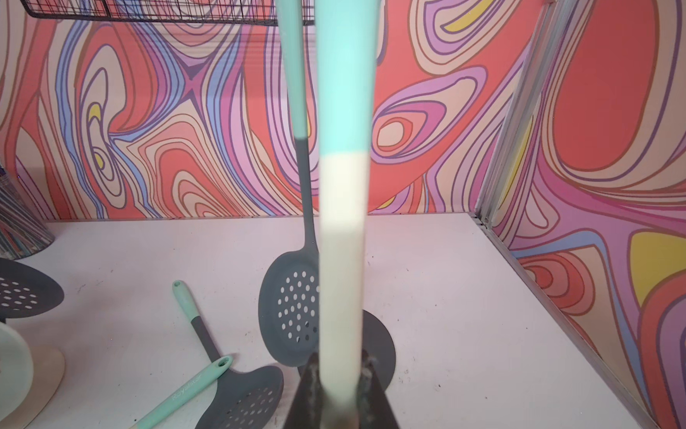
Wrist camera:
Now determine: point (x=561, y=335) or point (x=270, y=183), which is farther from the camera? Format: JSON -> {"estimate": "point (x=270, y=183)"}
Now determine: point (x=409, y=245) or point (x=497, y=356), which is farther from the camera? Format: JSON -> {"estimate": "point (x=409, y=245)"}
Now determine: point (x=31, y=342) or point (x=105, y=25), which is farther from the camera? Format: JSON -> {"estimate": "point (x=105, y=25)"}
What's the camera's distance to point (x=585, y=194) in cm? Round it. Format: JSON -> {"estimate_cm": 45}
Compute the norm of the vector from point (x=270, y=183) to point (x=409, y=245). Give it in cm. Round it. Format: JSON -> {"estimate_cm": 36}
